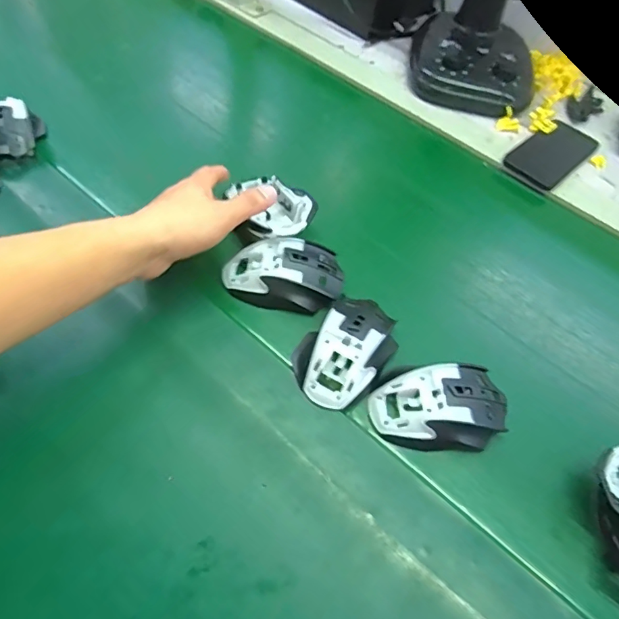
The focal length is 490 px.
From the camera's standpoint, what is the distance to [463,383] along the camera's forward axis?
41.0cm

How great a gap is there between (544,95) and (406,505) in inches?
23.86

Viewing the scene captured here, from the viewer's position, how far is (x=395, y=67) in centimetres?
70.8

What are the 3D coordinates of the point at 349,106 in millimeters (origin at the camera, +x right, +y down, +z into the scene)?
(64, -321, 768)

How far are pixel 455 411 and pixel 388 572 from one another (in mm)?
132

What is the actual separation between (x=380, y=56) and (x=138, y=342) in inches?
22.19

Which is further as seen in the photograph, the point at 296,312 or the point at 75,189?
the point at 75,189

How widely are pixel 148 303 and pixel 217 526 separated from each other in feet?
0.672

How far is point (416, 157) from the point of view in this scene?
719mm

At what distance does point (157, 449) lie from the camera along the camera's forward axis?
0.391m

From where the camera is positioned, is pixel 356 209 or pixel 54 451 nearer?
pixel 54 451

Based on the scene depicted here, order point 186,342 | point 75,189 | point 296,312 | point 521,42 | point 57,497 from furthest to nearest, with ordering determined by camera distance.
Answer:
1. point 521,42
2. point 75,189
3. point 296,312
4. point 186,342
5. point 57,497

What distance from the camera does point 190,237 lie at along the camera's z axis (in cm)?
40.8

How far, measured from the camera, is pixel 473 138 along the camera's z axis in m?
0.641

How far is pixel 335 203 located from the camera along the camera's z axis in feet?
2.704

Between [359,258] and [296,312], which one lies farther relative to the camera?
[359,258]

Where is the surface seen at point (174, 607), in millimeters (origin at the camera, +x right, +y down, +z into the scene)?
(-93, 205, 334)

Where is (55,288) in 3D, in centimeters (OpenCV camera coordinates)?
(-17.8, -1.5, 33.9)

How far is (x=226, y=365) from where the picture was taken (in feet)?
1.414

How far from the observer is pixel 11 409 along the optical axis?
1.312 feet

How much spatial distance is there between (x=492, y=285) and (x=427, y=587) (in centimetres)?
30.8

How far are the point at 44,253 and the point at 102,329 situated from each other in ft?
0.381

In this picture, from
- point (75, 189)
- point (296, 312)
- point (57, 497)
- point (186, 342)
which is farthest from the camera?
point (75, 189)
